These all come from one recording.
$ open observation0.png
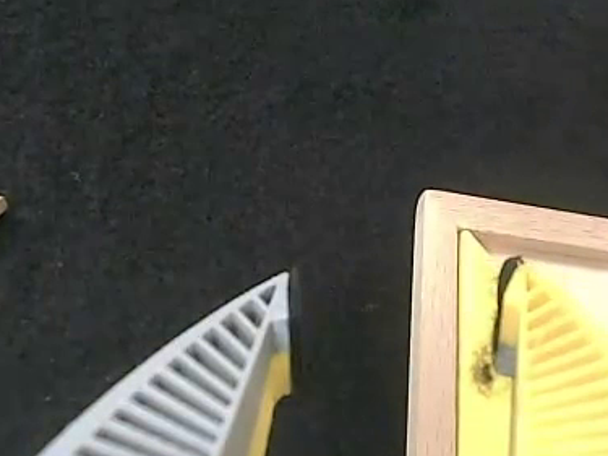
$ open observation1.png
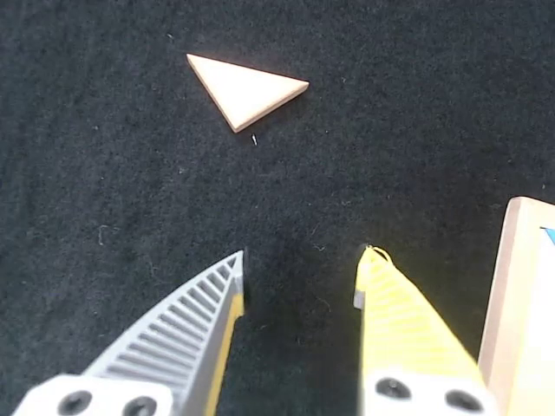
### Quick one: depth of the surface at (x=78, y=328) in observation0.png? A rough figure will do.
18 cm.

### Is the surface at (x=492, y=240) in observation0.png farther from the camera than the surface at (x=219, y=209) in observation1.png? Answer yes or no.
Yes.

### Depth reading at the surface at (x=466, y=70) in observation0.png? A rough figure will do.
22 cm.

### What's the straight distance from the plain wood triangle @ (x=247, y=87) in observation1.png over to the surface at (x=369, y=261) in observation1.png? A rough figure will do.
8 cm.

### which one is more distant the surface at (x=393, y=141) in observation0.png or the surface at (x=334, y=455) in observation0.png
The surface at (x=393, y=141) in observation0.png.

